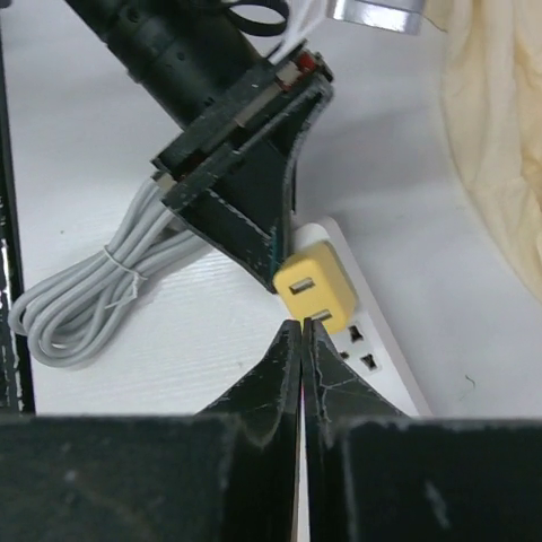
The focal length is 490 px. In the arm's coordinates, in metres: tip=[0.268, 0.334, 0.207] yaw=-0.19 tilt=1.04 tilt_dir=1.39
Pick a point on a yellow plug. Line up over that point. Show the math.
Yellow plug: pixel (314, 288)
Going straight down, the gripper lands at: (310, 339)
Error right in the image ≈ 0.004 m
Error up in the image ≈ 0.022 m
Image right, in the arm's axes = (cos(yaw), sin(yaw)) = (cos(-0.19), sin(-0.19)) = (0.982, -0.189)
Image up, in the arm's axes = (-sin(yaw), cos(yaw)) = (0.189, 0.982)
Move = error right × image right + error up × image up = 0.004 × (0.982, -0.189) + 0.022 × (0.189, 0.982) = (0.008, 0.021) m
New position = tip + move = (0.268, 0.334) + (0.008, 0.021) = (0.276, 0.355) m
Length of the move = √(0.008² + 0.021²) = 0.022 m
Already lined up (within 0.02 m)? 0.022 ≥ 0.02, so no
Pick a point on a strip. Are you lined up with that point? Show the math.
Strip: pixel (378, 356)
Going straight down, the gripper lands at: (310, 339)
Error right in the image ≈ 0.042 m
Error up in the image ≈ -0.011 m
Image right, in the arm's axes = (cos(yaw), sin(yaw)) = (cos(-0.19), sin(-0.19)) = (0.982, -0.189)
Image up, in the arm's axes = (-sin(yaw), cos(yaw)) = (0.189, 0.982)
Move = error right × image right + error up × image up = 0.042 × (0.982, -0.189) + (-0.011) × (0.189, 0.982) = (0.039, -0.019) m
New position = tip + move = (0.268, 0.334) + (0.039, -0.019) = (0.307, 0.315) m
Length of the move = √(0.039² + (-0.019)²) = 0.043 m
Lined up (within 0.02 m)? 0.043 ≥ 0.02, so no
